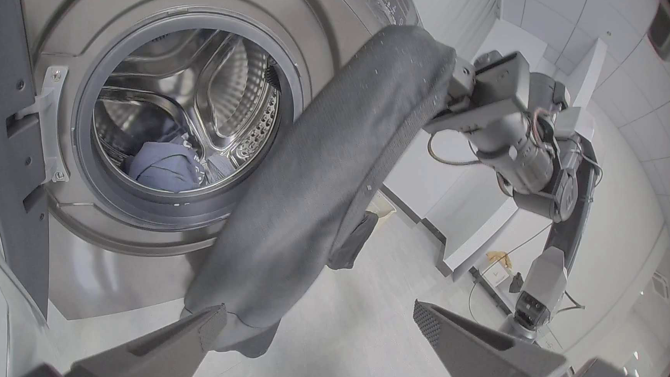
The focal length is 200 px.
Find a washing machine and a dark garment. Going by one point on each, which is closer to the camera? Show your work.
Washing machine: pixel (173, 42), depth: about 28.8 cm
Dark garment: pixel (343, 258), depth: about 72.4 cm
Comparison: 28.8 < 72.4
Closer to the camera: washing machine
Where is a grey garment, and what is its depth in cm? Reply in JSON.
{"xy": [170, 166], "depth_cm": 32.7}
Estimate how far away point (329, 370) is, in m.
0.52
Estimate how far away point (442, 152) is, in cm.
205.0
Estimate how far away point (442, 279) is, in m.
1.52
